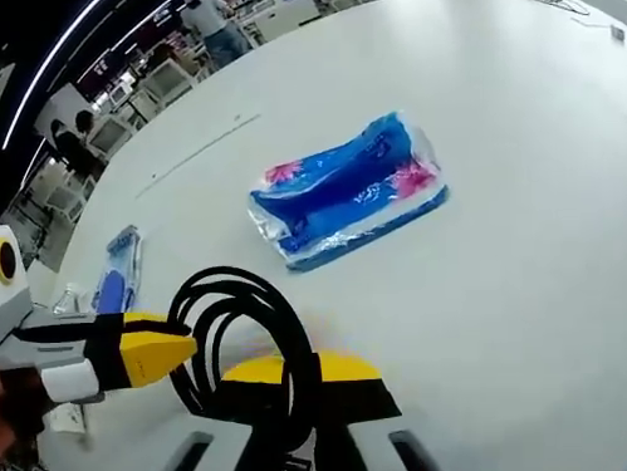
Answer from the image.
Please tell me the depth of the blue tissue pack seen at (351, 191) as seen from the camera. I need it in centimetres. 19.5
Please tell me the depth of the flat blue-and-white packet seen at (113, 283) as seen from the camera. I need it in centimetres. 27.7
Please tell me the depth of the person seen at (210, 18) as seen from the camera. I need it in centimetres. 173.7
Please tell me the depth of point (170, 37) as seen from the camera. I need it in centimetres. 208.5
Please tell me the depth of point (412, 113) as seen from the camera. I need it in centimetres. 23.4
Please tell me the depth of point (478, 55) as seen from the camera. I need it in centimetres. 25.1
